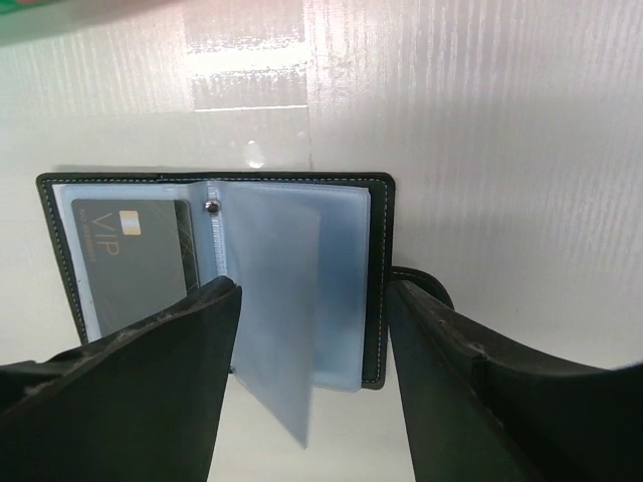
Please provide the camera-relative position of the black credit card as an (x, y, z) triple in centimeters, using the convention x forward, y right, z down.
(17.5, -8.1, 0.2)
